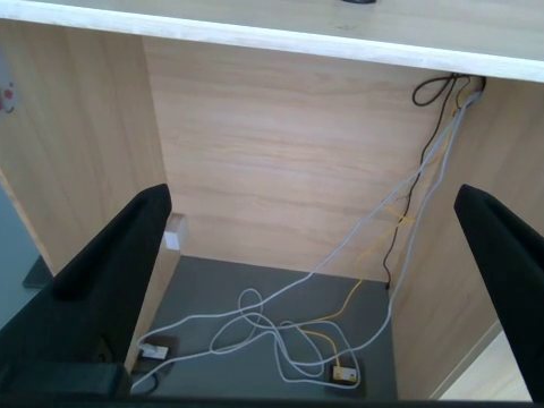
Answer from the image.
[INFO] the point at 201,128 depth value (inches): 40.2
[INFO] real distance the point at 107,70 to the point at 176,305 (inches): 30.3
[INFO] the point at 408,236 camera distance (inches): 45.6
